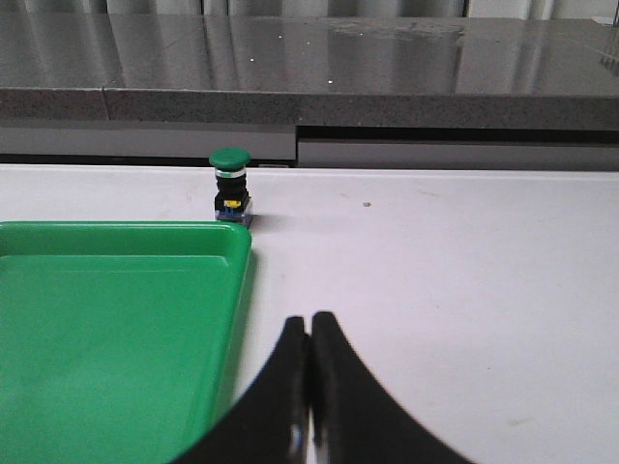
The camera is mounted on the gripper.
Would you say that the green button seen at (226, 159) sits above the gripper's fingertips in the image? Yes.
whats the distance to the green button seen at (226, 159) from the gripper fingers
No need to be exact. The fingertips are 34 cm from the green button seen at (226, 159).
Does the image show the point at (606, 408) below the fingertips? Yes.
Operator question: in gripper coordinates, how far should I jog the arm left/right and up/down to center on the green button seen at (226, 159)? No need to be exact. The in-plane displacement from the gripper axis to the green button seen at (226, 159) amounts to 8 cm left and 3 cm down.
